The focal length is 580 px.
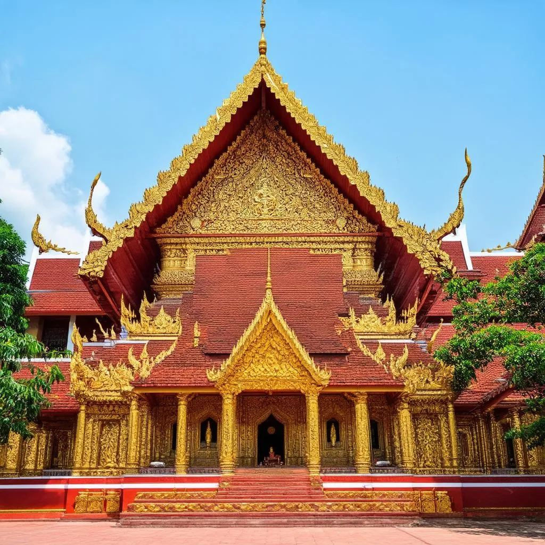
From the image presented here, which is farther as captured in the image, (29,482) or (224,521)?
(29,482)

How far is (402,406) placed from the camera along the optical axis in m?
9.84

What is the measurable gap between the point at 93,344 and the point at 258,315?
359 cm

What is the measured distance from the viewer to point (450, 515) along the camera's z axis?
917cm

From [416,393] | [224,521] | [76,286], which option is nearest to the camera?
[224,521]

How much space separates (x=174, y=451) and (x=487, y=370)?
6.41 meters

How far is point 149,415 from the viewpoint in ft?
33.6

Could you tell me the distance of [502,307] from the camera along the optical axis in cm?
845

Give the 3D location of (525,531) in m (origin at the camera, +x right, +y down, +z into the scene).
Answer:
(3.46, 3.55, 7.91)

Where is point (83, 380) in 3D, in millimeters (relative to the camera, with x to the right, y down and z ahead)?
(-3253, 1858, 9953)

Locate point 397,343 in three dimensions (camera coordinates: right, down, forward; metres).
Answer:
(2.34, 1.33, 10.82)

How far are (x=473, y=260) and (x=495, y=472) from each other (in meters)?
7.64

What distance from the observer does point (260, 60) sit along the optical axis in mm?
12250

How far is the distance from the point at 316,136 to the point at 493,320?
17.1ft

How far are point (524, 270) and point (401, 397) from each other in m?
3.00

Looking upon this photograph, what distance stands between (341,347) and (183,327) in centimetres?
302

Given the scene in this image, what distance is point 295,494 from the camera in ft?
28.7

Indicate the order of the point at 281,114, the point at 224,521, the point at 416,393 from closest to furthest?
the point at 224,521 < the point at 416,393 < the point at 281,114

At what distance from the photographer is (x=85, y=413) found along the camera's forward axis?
33.3ft

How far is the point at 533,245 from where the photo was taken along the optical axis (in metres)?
8.90

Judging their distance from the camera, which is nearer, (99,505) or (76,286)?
(99,505)

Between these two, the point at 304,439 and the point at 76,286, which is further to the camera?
the point at 76,286

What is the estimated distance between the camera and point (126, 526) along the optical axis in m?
8.47
